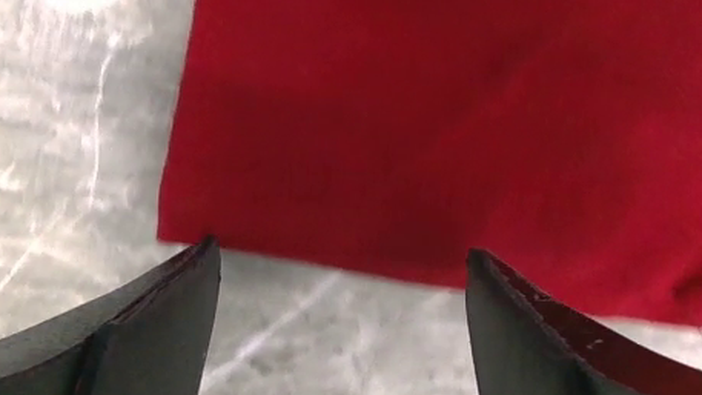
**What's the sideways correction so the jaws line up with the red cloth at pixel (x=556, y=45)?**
0.047 metres right.

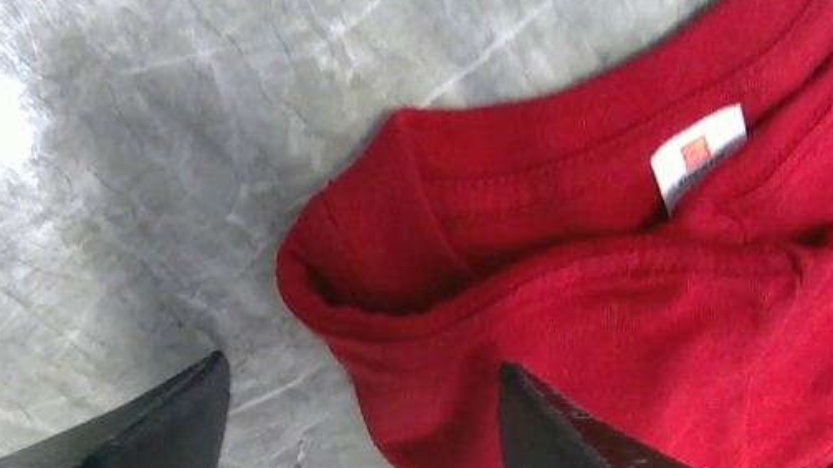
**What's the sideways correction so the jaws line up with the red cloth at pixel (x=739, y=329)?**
0.097 metres right.

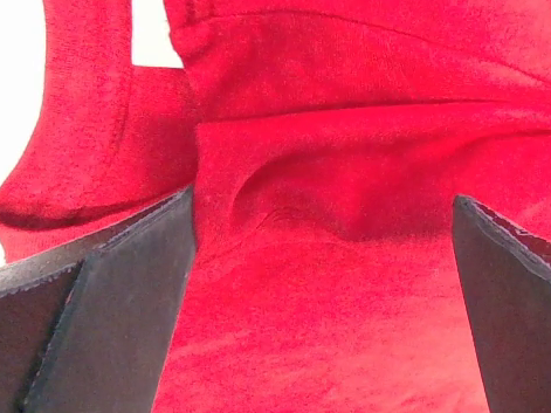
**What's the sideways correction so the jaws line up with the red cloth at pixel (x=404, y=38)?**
0.029 metres right.

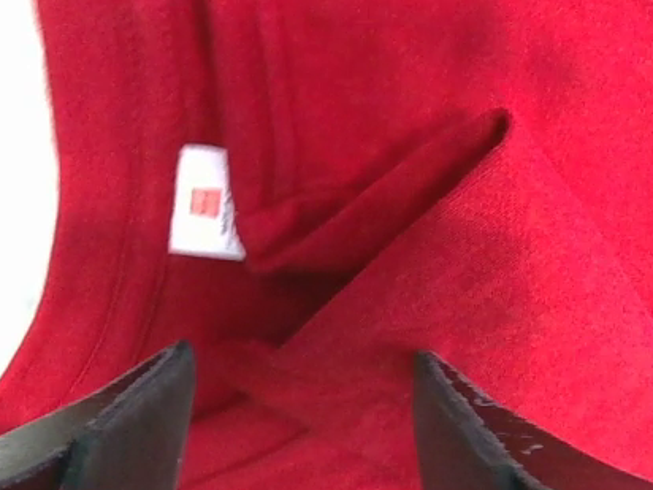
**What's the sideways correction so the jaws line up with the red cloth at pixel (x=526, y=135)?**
0.054 metres right.

